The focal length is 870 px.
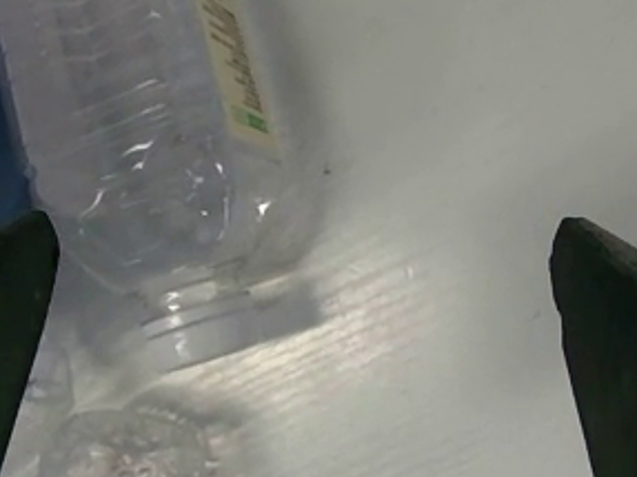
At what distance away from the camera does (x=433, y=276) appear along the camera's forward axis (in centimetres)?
33.3

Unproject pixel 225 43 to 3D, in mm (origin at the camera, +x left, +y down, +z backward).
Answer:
(34, -72, -315)

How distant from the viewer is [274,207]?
13.07 inches

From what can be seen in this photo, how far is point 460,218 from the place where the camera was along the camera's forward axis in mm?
331

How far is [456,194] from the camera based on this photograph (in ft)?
1.087

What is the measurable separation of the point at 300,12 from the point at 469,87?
0.077 meters

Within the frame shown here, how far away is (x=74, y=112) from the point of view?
30.2 cm

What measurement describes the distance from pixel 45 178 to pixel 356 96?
0.400 feet

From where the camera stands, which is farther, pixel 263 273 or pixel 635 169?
pixel 263 273

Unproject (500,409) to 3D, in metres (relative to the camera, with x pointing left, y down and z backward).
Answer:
(-0.066, 0.061, -0.326)

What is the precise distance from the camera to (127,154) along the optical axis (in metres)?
0.297

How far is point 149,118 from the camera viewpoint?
0.294 m

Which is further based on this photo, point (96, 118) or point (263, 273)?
point (263, 273)

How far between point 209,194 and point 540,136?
125 millimetres

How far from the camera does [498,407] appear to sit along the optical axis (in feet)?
1.070

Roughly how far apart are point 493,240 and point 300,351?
0.087m

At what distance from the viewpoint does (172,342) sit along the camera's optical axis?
0.304m

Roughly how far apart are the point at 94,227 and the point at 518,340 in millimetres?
157

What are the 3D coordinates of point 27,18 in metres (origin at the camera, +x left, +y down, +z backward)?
(0.105, -0.079, -0.309)

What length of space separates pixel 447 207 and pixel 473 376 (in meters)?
0.063
